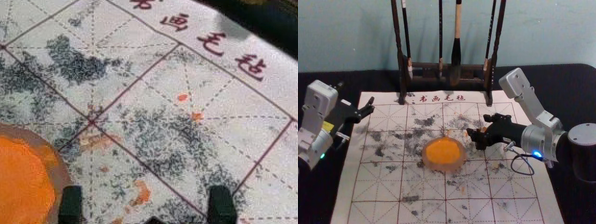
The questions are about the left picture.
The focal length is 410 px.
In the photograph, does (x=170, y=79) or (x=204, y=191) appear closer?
(x=204, y=191)

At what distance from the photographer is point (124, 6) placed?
34.7 centimetres

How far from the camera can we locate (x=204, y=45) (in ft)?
1.066

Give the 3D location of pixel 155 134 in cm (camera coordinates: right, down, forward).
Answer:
(0.4, 1.5, 27.7)

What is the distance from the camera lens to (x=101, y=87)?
0.297 meters

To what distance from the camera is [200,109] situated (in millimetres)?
290

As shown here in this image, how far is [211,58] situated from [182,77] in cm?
3.0

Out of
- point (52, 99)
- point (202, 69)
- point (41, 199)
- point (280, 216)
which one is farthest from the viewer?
point (202, 69)

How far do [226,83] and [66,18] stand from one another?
0.142 metres

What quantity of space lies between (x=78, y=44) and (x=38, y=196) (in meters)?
0.134

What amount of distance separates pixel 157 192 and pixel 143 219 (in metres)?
0.019

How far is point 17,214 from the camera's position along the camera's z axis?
225 millimetres

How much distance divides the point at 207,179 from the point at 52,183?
9.5 cm

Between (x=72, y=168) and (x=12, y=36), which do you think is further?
(x=12, y=36)

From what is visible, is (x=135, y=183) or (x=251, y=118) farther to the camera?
(x=251, y=118)

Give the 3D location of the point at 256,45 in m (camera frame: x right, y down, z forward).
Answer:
(0.085, -0.054, 0.329)

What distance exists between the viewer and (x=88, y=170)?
0.260 meters

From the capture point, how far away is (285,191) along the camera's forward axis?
0.261m

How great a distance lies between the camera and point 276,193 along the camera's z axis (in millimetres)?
260

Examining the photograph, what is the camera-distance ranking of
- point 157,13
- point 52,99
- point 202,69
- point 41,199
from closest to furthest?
point 41,199 → point 52,99 → point 202,69 → point 157,13

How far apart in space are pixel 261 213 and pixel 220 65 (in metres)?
0.115

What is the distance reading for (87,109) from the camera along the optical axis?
0.937 feet

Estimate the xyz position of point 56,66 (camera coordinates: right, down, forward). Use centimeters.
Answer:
(-7.0, -3.5, 30.5)
